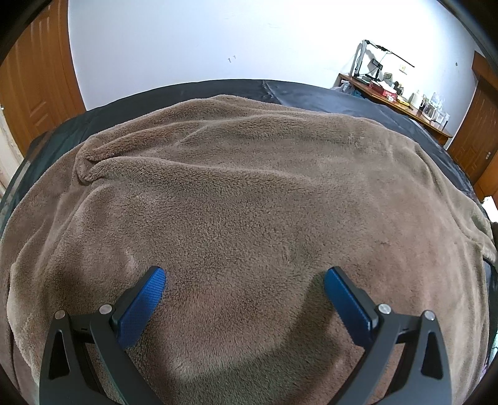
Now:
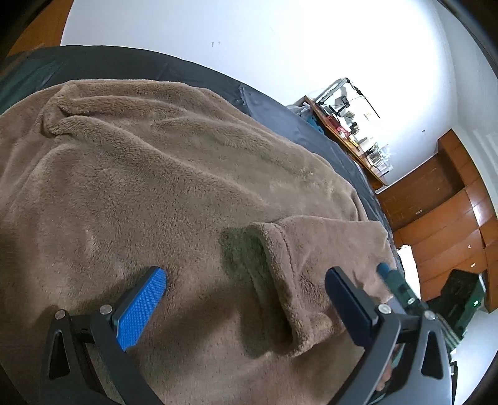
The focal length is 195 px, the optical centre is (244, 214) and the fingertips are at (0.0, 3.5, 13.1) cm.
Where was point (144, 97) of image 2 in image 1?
[162, 124]
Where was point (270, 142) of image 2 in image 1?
[303, 119]
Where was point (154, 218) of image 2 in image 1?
[189, 227]
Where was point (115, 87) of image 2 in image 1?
[131, 126]
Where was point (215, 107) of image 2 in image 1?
[234, 106]
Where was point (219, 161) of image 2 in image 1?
[253, 155]
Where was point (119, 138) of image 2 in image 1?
[142, 165]
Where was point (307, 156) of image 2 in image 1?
[350, 121]
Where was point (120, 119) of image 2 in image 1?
[146, 150]
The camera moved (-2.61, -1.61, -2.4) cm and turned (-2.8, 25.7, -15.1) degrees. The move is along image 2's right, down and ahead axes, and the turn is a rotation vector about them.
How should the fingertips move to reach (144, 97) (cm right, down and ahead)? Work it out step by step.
Match in image 1: (162, 124)
Lens distortion: too large to triangulate
Depth by eye: about 14.7 cm
Right of the camera: about -9.9 cm
Down from the camera: about -11.6 cm
From the fingertips = (right, down, depth) - fingertips = (-9.9, -11.6, 14.7) - (0.0, 3.5, 13.1) = (-9.9, -15.1, 1.6) cm
If I closed now, would that point be between the fingertips? no
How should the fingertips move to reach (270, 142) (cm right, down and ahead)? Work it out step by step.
Match in image 1: (303, 119)
Lens distortion: too large to triangulate
Depth by eye: about 21.3 cm
Right of the camera: about 3.0 cm
Down from the camera: about -8.4 cm
From the fingertips = (right, down, depth) - fingertips = (3.0, -8.4, 21.3) - (0.0, 3.5, 13.1) = (3.0, -11.9, 8.2) cm
If I closed now, would that point be between the fingertips? no
